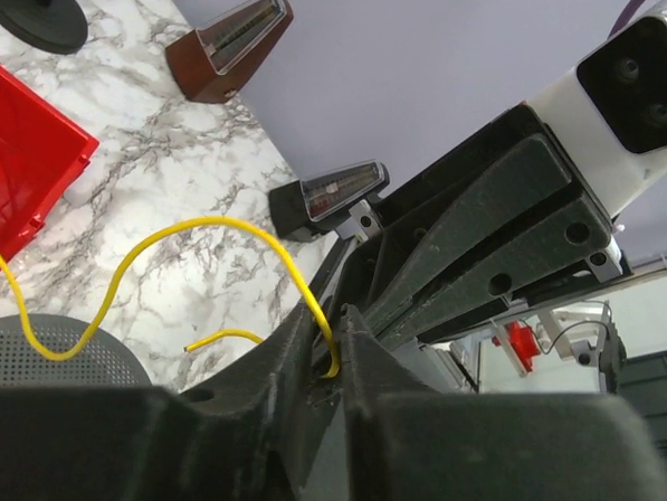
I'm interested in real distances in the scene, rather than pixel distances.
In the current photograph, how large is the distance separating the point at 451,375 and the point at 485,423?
1152 mm

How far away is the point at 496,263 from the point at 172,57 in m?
0.695

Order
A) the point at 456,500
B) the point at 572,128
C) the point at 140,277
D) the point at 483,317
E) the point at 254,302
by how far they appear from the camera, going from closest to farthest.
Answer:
the point at 456,500
the point at 572,128
the point at 483,317
the point at 140,277
the point at 254,302

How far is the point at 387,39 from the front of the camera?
2.428 ft

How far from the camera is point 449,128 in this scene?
2.568 ft

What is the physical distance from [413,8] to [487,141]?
0.639 meters

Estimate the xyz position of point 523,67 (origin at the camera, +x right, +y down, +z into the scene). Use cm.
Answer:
(30.7, -29.5, 69.9)

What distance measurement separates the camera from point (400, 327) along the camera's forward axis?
0.159 metres

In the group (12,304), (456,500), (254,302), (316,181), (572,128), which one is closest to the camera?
(456,500)

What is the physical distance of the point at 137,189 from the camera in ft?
1.873

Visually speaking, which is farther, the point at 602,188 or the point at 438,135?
the point at 438,135

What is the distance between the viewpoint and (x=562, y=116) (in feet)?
0.528

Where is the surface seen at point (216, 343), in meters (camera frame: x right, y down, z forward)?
(-0.154, 0.123, 0.577)

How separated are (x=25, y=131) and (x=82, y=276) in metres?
0.155

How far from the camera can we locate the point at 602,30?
25.39 inches

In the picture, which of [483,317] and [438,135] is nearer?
[483,317]

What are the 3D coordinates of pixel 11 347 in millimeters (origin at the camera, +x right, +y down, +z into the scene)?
(-251, 76, 343)

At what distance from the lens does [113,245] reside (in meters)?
0.515

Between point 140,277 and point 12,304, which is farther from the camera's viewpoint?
point 140,277

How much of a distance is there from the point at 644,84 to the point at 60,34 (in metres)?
0.636

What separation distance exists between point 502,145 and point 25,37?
0.590 m

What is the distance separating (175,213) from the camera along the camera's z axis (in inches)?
23.88

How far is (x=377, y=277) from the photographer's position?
17.9cm
